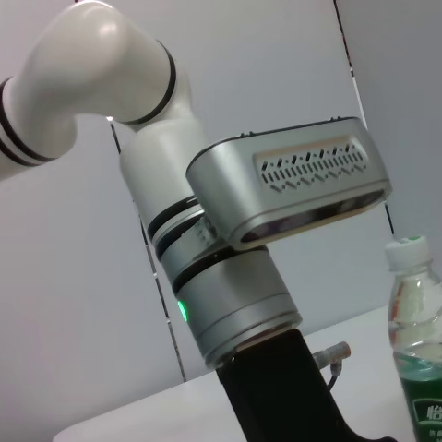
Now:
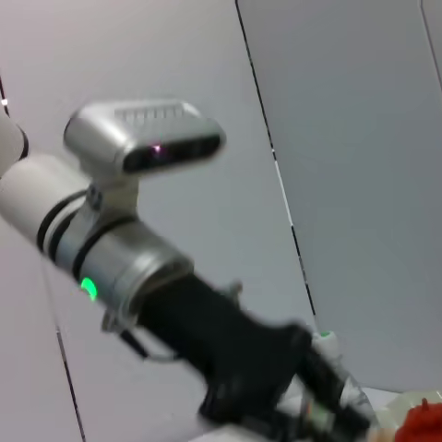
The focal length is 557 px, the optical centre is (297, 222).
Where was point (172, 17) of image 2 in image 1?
out of view
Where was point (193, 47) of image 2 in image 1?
out of view
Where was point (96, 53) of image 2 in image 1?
out of view
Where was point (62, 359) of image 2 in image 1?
[153, 272]
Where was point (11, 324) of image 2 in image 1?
[105, 239]
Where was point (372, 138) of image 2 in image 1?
out of view
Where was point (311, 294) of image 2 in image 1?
[389, 211]
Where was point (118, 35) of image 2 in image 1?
out of view
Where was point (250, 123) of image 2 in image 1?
[324, 32]
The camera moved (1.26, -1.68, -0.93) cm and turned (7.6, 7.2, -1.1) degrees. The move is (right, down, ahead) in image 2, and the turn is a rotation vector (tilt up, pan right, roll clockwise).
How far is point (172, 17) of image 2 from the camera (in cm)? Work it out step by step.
In image 1: out of view, so can't triangulate
Depth ≈ 94.1 cm
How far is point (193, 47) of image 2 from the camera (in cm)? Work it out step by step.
In image 1: out of view, so can't triangulate
Depth ≈ 95.1 cm
